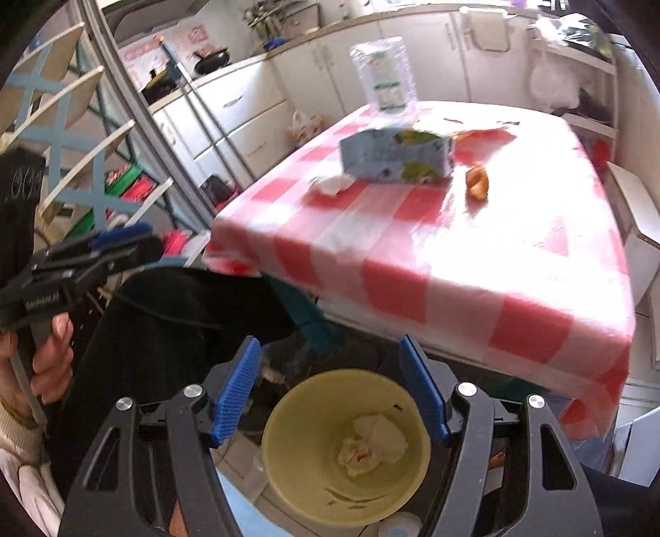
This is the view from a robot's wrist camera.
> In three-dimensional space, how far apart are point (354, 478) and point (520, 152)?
approximately 61.8 cm
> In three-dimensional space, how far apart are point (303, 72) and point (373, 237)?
approximately 147.1 cm
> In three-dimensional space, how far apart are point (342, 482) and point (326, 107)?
approximately 166.7 cm
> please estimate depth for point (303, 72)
approximately 110.9 cm
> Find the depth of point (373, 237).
approximately 21.4 cm
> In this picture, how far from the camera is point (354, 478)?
approximately 38.5 cm
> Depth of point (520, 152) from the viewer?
approximately 23.5 cm
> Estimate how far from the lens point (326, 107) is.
approximately 126.7 cm
